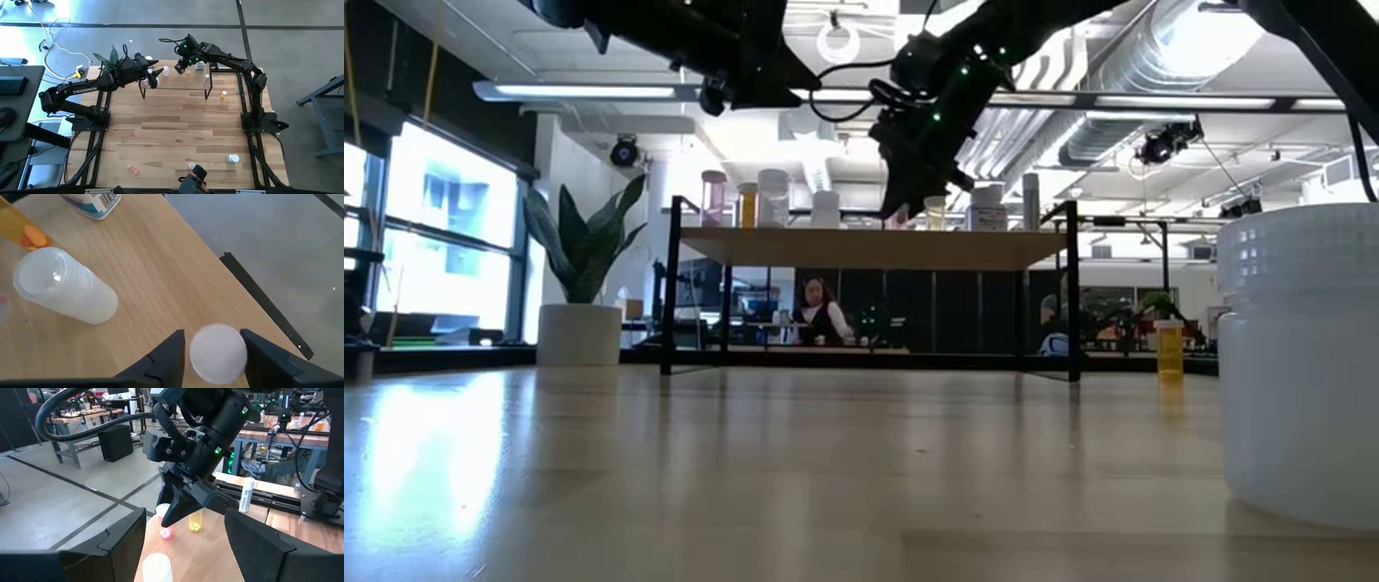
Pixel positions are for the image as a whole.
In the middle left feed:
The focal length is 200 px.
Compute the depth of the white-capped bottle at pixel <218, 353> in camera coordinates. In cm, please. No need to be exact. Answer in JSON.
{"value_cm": 8}

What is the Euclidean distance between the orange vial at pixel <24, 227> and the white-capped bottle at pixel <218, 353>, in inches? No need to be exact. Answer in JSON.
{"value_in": 7}

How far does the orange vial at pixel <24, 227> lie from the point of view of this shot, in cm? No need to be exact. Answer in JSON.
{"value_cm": 16}

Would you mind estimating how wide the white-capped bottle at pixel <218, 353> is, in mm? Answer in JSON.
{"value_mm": 25}

